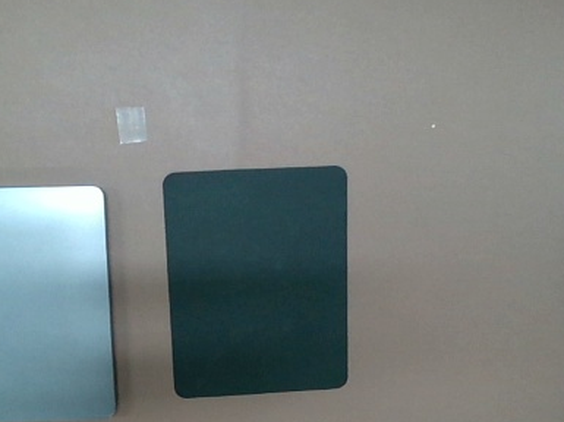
[request] how far apart pixel x=286, y=418 and pixel x=359, y=242
1) 7 inches 2) 13 inches 3) 49 inches 4) 26 inches
[reply] 1
[request] Between pixel x=386, y=220 and pixel x=169, y=216, how far is it?
1) 4 inches 2) 3 inches 3) 13 inches 4) 8 inches
[reply] 4
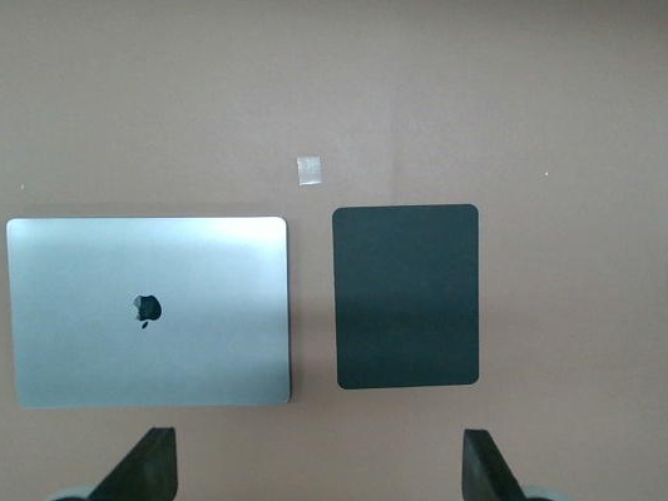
[request] how far apart pixel x=653, y=163 and the closed silver laptop seen at x=153, y=311
1) 40 inches 2) 23 inches 3) 70 inches
[reply] 2
[request] Between pixel x=283, y=292 and pixel x=132, y=202, how far is it?
1) 11 inches 2) 8 inches
[reply] 2
